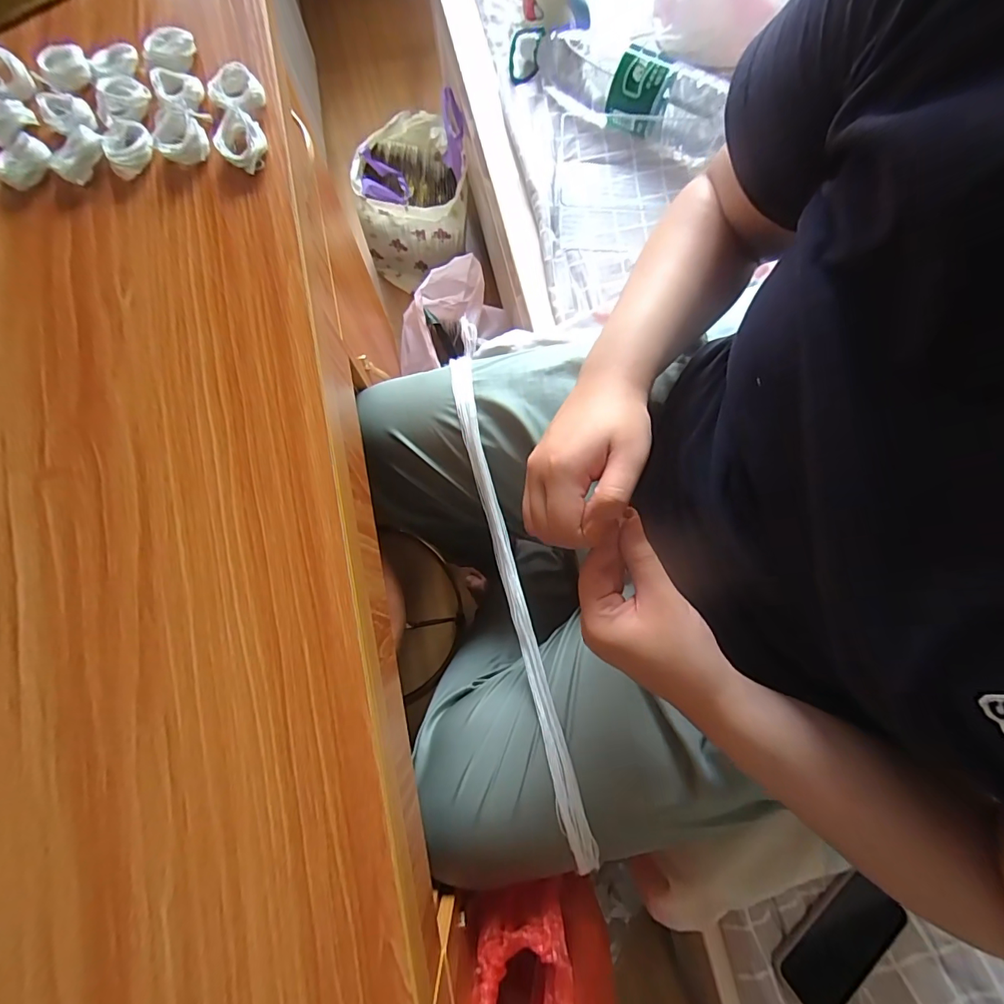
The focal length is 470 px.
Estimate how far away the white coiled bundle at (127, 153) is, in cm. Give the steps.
Opposite edges: (127, 119), (127, 181)
Actual size ≈ 3.6 cm
Apparent size = 181 - 119 = 62 px
Depth = focal length * actual size / apparent size = 470 * 3.6 / 62 = 27.3 cm
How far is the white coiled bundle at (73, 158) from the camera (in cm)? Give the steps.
Opposite edges: (93, 130), (64, 180)
Actual size ≈ 3.3 cm
Apparent size = sqrt((93 - 64)^2 + (180 - 130)^2) = 58 px
Depth = focal length * actual size / apparent size = 470 * 3.3 / 58 = 26.7 cm
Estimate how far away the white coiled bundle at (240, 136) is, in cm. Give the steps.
Opposite edges: (217, 127), (267, 153)
Actual size ≈ 3.3 cm
Apparent size = sqrt((267 - 217)^2 + (153 - 127)^2) = 56 px
Depth = focal length * actual size / apparent size = 470 * 3.3 / 56 = 27.7 cm
